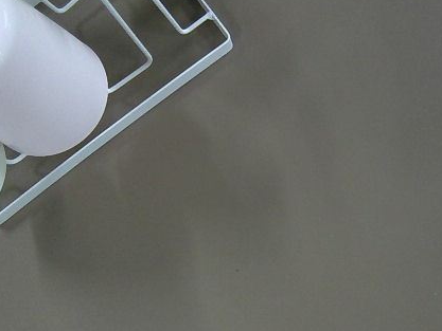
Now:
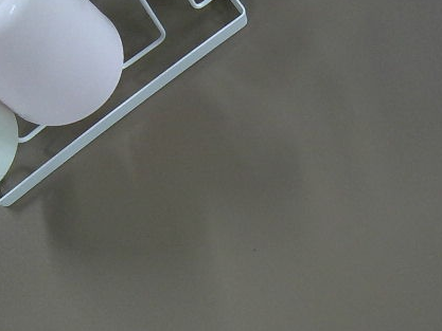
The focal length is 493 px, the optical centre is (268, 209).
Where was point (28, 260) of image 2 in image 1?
[18, 277]
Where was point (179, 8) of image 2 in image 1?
[165, 33]
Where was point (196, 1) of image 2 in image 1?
[182, 27]
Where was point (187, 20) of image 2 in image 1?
[173, 45]
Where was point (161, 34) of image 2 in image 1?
[147, 59]
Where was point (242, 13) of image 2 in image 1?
[227, 38]
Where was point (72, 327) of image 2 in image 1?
out of view
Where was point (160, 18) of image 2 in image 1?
[146, 44]
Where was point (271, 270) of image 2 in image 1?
[253, 289]
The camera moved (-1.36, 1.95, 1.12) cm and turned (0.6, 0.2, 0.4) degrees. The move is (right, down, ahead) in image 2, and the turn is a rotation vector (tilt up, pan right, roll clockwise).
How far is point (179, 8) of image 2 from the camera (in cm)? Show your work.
In image 1: (165, 33)
Lens distortion: small
With the camera's turn undone = (165, 33) rotated by (-0.6, -0.2, -0.4) degrees = (162, 39)
Parallax in y = 39 - 8 = 31 px
Pixels from centre = 39 - 209 = -170 px
Depth = (focal length × move down - pixels from centre × move ahead) / parallax = (493 × 1.95 - (-170) × 1.12) / 31 = (961.35 - (-190.4)) / 31 = 1151.75 / 31 = 37.2 cm
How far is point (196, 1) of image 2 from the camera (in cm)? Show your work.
In image 1: (182, 27)
Lens distortion: small
With the camera's turn undone = (182, 27) rotated by (-0.6, -0.2, -0.4) degrees = (179, 33)
Parallax in y = 33 - 1 = 32 px
Pixels from centre = 33 - 209 = -176 px
Depth = (focal length × move down - pixels from centre × move ahead) / parallax = (493 × 1.95 - (-176) × 1.12) / 32 = (961.35 - (-197.12)) / 32 = 1158.47 / 32 = 36.2 cm
